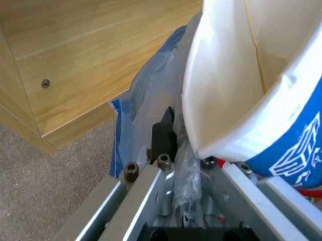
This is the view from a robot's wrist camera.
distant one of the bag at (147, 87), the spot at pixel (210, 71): The bag at (147, 87).
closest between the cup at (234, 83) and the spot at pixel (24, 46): The cup at (234, 83).
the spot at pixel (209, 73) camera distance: 11.7 cm.
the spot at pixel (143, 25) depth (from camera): 41.4 cm.
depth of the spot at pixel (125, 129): 16.5 cm.
